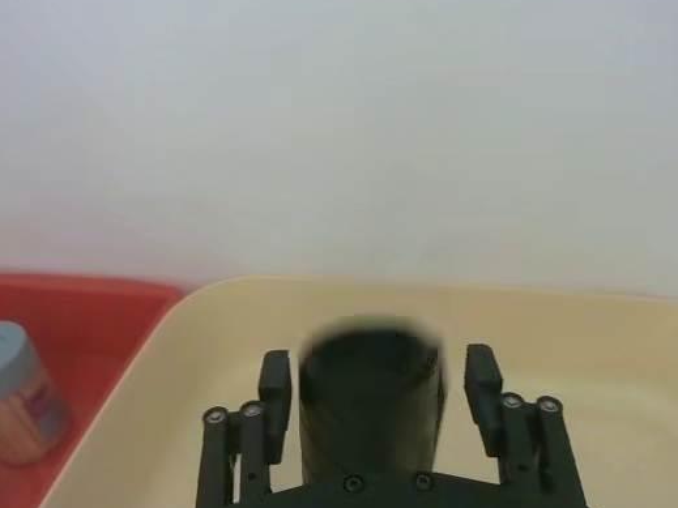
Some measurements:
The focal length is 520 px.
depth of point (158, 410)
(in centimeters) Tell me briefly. From the viewpoint of this photo, point (158, 410) is 31.5 centimeters away.
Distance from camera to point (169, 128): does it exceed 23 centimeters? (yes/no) Yes.
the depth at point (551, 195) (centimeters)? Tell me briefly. Along the camera's viewing axis, point (551, 195) is 29.9 centimeters out.
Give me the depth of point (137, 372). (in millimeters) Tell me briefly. The estimated depth of point (137, 372) from the camera is 297 millimeters.
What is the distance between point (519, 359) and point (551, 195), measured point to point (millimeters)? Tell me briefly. Point (519, 359) and point (551, 195) are 120 millimeters apart.
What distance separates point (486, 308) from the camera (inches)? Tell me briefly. From the lens, point (486, 308) is about 13.2 inches away.
